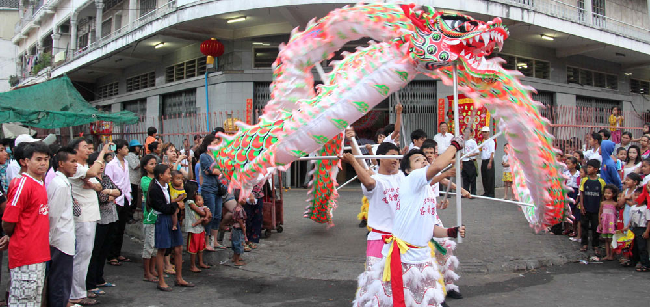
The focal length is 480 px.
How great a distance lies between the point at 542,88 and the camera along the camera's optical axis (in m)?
12.8

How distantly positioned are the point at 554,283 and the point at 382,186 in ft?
8.84

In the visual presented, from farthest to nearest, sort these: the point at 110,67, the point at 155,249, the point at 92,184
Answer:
the point at 110,67, the point at 155,249, the point at 92,184

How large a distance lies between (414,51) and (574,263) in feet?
14.0

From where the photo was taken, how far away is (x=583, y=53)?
1380 cm

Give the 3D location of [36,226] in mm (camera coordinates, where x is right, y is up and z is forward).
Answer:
(-2051, -520, 3426)

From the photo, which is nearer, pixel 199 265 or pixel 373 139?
pixel 199 265

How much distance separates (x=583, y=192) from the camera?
6.43m

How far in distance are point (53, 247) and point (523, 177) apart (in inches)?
145

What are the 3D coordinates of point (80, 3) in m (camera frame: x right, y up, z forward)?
(-9.01, 5.53, 17.78)

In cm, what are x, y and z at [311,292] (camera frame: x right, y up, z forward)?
(-14, -142, 492)

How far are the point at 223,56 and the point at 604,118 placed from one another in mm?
11168

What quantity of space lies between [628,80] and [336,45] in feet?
50.5

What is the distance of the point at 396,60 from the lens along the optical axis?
11.4 ft

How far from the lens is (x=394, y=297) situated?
3186mm

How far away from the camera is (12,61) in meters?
29.5

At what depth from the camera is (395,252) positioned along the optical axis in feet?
10.7

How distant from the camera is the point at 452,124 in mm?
10891

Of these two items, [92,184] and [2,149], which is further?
[2,149]

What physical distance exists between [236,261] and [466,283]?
2692 mm

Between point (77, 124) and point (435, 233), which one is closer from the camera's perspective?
point (435, 233)

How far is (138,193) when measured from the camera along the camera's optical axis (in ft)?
24.7

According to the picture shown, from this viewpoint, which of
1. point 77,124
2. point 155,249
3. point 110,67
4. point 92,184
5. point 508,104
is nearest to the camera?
point 508,104
